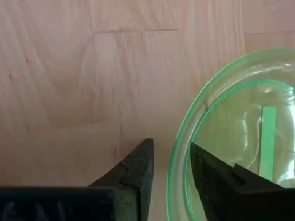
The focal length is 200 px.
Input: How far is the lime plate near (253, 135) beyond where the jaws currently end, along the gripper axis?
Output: about 2.1 cm
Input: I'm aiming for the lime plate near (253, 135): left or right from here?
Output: right
